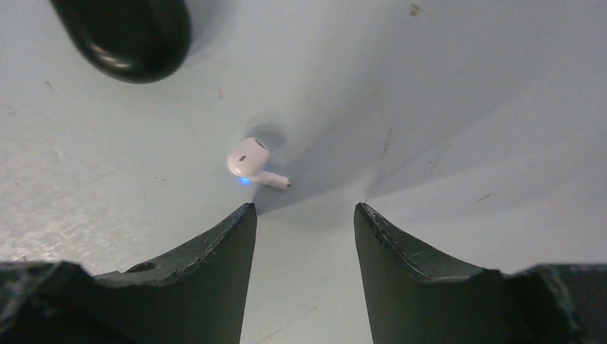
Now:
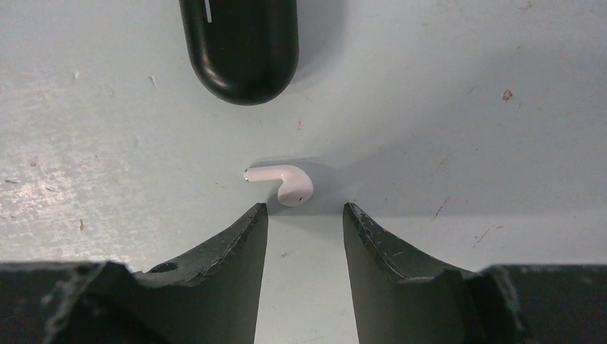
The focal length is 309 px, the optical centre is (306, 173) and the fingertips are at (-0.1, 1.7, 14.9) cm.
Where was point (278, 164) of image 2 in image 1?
[213, 141]
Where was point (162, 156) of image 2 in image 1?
[88, 164]
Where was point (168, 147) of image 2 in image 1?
[92, 153]
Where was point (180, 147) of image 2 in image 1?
[104, 149]
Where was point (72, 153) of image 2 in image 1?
out of view
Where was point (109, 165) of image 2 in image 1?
[35, 189]
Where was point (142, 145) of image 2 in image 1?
[63, 158]
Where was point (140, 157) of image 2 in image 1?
[66, 171]
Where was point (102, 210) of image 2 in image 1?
[43, 241]
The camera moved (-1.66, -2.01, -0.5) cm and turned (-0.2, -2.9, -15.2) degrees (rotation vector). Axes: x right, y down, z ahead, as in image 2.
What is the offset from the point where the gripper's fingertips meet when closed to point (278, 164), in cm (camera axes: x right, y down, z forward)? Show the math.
Match in image 1: (213, 141)
Lens distortion: small
With the camera's turn undone = (213, 141) rotated by (0.2, 2.9, 15.2) degrees = (241, 119)
Parallax in y = 119 - 164 = -45 px
Pixels from centre = 119 - 173 = -54 px
Depth = (focal length * move down - pixels from centre * move ahead) / parallax = (309 * (-2.01) - (-54) * (-0.5)) / (-45) = (-621.09 - 27) / (-45) = -648.09 / (-45) = 14.4 cm
Right of the camera = (x - centre x) * depth / focal length = (278 - 306) * 14.4 / 309 = -1.3 cm
Down from the camera = (y - centre y) * depth / focal length = (164 - 173) * 14.4 / 309 = -0.4 cm
From the fingertips = (right, down, depth) - fingertips = (-1.3, -0.4, 14.4) - (-0.1, 1.7, 14.9) = (-1.2, -2.1, -0.5) cm
Between the fingers? maybe
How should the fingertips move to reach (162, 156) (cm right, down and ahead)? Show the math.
Match in image 1: (88, 164)
Lens distortion: small
With the camera's turn undone = (88, 164) rotated by (0.2, 2.9, 15.2) degrees = (120, 110)
Parallax in y = 110 - 156 = -46 px
Pixels from centre = 110 - 173 = -63 px
Depth = (focal length * move down - pixels from centre * move ahead) / parallax = (309 * (-2.01) - (-63) * (-0.5)) / (-46) = (-621.09 - 31.5) / (-46) = -652.59 / (-46) = 14.2 cm
Right of the camera = (x - centre x) * depth / focal length = (162 - 306) * 14.2 / 309 = -6.6 cm
Down from the camera = (y - centre y) * depth / focal length = (156 - 173) * 14.2 / 309 = -0.8 cm
From the fingertips = (right, down, depth) - fingertips = (-6.6, -0.8, 14.2) - (-0.1, 1.7, 14.9) = (-6.5, -2.5, -0.7) cm
Between the fingers? no
